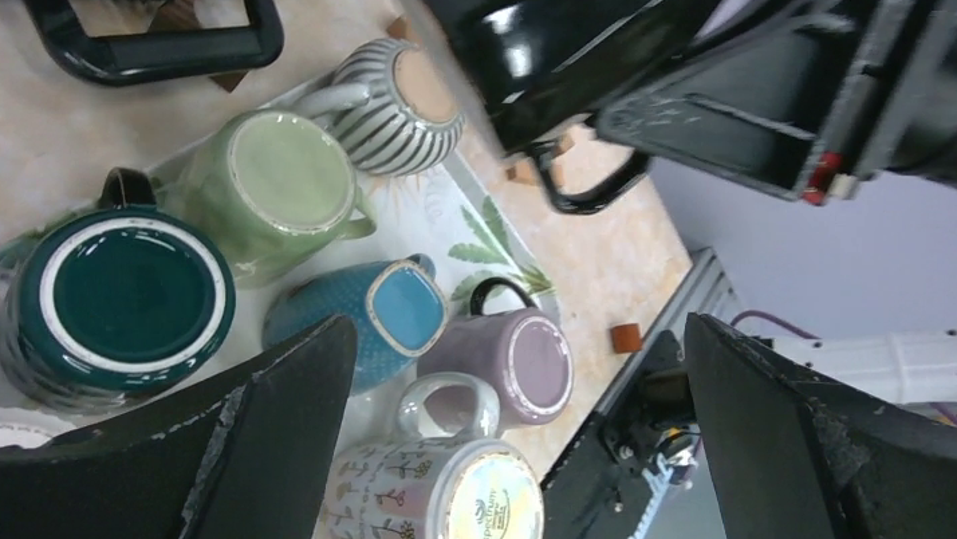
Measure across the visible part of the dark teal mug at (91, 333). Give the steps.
Physical size ≈ 10.1 cm
Endpoints: (31, 394), (195, 229)
Apparent size = √((195 − 31)² + (394 − 229)²) = 233 px
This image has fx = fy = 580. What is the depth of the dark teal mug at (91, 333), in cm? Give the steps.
Depth = focal length × physical size ÷ apparent size = 580 × 10.1 ÷ 233 = 25.1 cm
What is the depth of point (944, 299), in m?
0.73
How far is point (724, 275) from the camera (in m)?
0.88
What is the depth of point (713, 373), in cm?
12.7
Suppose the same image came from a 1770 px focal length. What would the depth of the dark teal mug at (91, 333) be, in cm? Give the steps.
Depth = focal length × physical size ÷ apparent size = 1770 × 10.1 ÷ 233 = 76.7 cm
